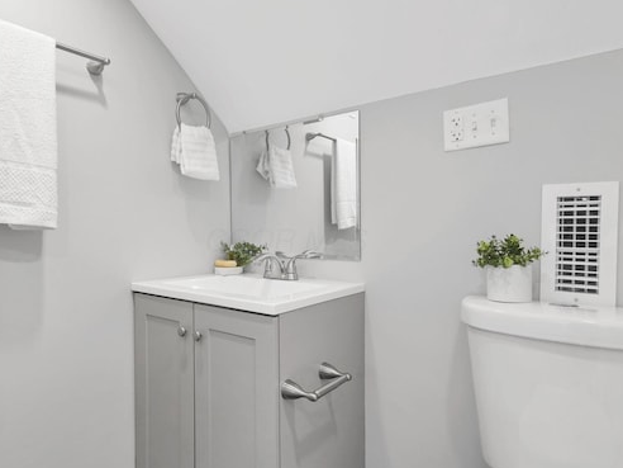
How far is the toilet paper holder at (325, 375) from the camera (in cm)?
104.8
